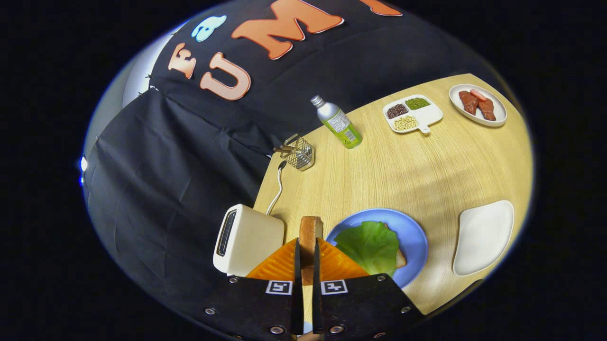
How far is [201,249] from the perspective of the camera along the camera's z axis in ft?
2.108

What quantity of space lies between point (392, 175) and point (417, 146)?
0.104m

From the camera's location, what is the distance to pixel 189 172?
74.6cm

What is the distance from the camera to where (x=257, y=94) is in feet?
2.123

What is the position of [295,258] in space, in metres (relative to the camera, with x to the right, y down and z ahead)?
(-0.009, 0.071, 0.102)

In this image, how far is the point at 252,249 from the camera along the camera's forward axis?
0.318 metres

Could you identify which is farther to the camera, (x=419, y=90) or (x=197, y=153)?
(x=197, y=153)

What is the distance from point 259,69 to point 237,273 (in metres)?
0.826

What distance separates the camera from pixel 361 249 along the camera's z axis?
226mm

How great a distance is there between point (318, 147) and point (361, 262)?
1.556 ft

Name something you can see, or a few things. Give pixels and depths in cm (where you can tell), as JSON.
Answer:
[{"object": "upright brown-crusted bread slice", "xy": [311, 232], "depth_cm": 13.6}, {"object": "toaster", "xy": [246, 239], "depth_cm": 31.9}, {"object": "blue plate", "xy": [415, 237], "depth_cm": 18.5}, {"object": "green leaf", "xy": [370, 246], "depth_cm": 22.0}, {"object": "empty white tray", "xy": [483, 237]}, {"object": "pale wooden table", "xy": [417, 175], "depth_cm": 25.7}]

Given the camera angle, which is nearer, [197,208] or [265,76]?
[265,76]

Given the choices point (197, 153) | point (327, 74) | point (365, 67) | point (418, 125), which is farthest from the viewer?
point (197, 153)

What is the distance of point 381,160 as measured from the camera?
1.125ft

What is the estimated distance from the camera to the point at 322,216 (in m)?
0.377

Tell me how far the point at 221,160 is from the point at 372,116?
3.025 ft

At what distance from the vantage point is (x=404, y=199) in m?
0.255

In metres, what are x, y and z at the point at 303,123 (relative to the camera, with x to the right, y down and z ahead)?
(-0.024, -0.330, 0.806)
